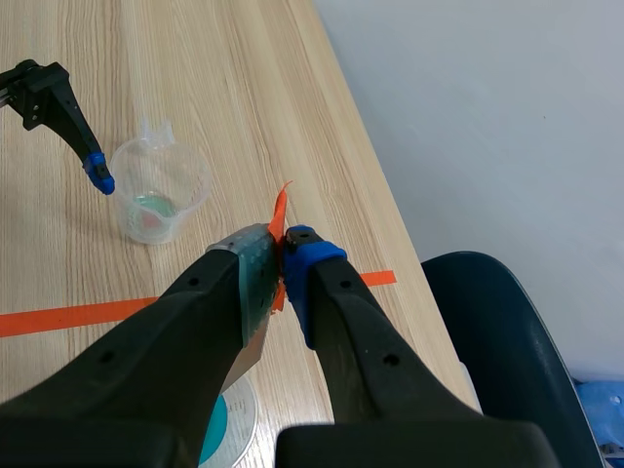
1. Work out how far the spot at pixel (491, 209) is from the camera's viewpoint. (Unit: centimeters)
Roughly 111.4 cm from the viewpoint.
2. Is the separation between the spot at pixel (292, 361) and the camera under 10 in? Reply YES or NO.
NO
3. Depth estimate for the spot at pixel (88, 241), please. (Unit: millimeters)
Maybe 392 mm.
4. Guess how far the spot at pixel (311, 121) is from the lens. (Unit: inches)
The depth is 25.4 in.
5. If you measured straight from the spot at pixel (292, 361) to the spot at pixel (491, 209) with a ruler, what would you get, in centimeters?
Straight line: 89.1 cm.
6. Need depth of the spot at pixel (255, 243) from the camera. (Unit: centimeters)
The spot at pixel (255, 243) sits about 11.4 cm away.
